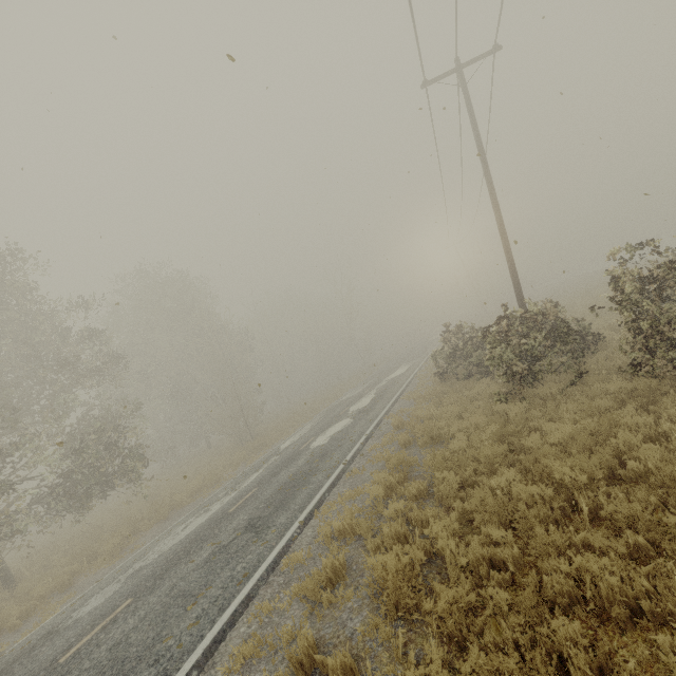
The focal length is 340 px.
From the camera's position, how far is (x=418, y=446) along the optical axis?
10281 millimetres

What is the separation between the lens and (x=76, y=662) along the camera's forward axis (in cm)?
630

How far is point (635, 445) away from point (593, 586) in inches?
121

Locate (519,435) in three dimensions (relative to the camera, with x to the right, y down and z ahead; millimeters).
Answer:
(4239, 2287, 7910)

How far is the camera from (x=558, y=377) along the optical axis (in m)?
10.5

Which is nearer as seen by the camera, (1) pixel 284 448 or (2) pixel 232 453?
(1) pixel 284 448

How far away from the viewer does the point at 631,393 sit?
7656 millimetres

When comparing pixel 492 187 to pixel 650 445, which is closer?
pixel 650 445

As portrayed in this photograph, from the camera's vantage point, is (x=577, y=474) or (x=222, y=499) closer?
(x=577, y=474)

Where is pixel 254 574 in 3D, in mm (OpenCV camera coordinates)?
(-1720, 4834, 6922)

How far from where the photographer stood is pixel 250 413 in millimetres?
26750

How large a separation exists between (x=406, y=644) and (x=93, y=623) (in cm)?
760

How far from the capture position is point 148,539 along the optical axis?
43.3ft

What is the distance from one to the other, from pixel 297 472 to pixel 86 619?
647 centimetres

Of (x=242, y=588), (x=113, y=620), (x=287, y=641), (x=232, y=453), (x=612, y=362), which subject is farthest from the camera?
(x=232, y=453)

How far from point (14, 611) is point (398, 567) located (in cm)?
1336

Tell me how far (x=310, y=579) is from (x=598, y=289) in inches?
1066

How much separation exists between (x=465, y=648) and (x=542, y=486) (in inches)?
98.4

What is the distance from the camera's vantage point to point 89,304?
17703 millimetres

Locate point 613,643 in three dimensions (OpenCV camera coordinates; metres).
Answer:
(2.76, 3.07, 3.39)

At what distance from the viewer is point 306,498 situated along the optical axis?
972 cm

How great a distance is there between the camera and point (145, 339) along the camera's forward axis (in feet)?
93.2

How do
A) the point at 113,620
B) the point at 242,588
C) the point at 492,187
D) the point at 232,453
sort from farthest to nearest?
the point at 232,453
the point at 492,187
the point at 113,620
the point at 242,588
